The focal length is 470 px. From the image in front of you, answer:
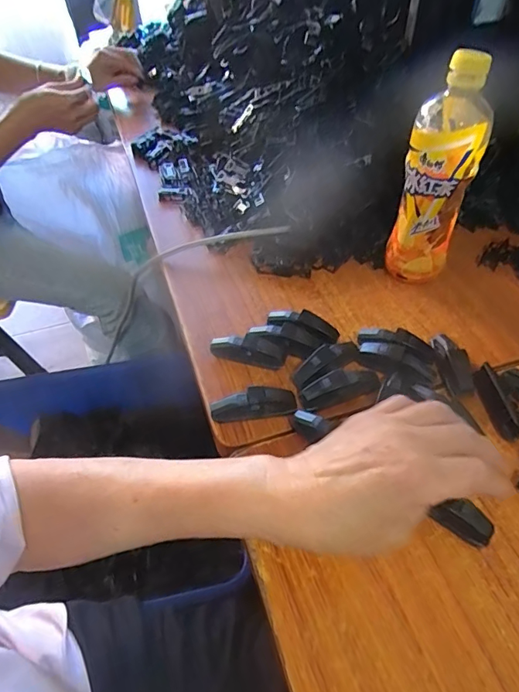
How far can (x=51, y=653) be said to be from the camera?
357mm

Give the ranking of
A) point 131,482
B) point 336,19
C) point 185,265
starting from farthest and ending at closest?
point 336,19, point 185,265, point 131,482

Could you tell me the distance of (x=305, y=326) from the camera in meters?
0.465

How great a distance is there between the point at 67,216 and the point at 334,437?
76.0cm

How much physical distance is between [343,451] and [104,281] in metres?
0.645

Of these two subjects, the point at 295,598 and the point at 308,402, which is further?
the point at 308,402

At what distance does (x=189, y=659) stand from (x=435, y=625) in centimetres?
19.0

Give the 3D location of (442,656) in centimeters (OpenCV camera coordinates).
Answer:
(11.5, 19.4, 29.2)

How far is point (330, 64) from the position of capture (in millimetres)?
644

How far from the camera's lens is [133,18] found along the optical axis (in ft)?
4.088

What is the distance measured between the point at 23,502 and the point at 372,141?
0.544 meters

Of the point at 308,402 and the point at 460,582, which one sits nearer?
the point at 460,582

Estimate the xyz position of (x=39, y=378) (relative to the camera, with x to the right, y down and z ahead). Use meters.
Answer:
(-0.387, 0.057, 0.828)

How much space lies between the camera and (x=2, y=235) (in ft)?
2.625

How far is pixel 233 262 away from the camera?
0.558 metres

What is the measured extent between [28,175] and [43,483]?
0.643m

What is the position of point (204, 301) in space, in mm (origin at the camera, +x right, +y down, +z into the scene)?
(-61, -50, 516)

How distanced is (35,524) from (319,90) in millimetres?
617

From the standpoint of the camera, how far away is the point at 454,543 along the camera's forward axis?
1.110ft

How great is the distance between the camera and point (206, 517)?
285mm

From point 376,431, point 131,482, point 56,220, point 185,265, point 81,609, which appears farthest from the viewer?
point 56,220

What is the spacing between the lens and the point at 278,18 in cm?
74.3

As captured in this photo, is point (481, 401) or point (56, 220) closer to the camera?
point (481, 401)
